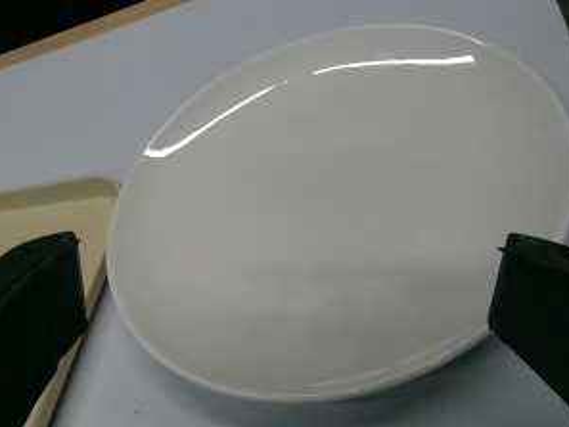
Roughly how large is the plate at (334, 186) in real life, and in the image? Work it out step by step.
Real size: about 19.1 cm
Edges: (126, 322), (561, 105)
Size in the image = sqrt((561 - 126)^2 + (322 - 105)^2) = 486 px
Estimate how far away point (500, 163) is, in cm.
16.1
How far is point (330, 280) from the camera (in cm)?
16.2
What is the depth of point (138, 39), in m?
0.389
